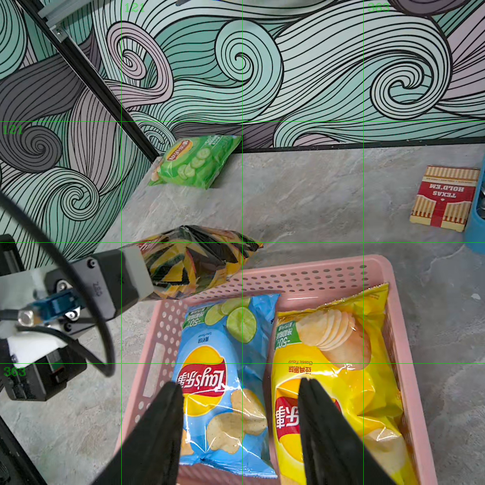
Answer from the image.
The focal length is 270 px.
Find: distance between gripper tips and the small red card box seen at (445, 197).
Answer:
I'd put it at 0.436 metres.
